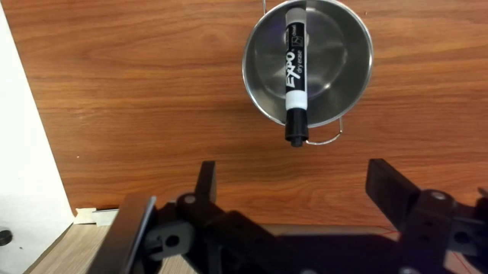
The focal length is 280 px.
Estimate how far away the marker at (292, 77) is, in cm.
20.0
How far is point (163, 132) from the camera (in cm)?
31.9
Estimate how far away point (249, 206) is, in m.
0.35
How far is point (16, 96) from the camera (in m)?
0.32
